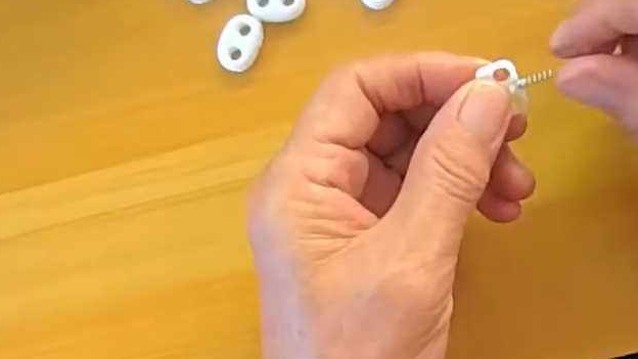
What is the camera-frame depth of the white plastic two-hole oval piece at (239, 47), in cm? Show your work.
Opposite edges: (239, 14), (239, 73)
Real span across the view ≈ 2.3 cm
Apparent span = 73 - 14 = 59 px
Focal length ≈ 690 px
Distance from the camera = focal length · real span / apparent span = 690 · 2.3 / 59 = 26.9 cm
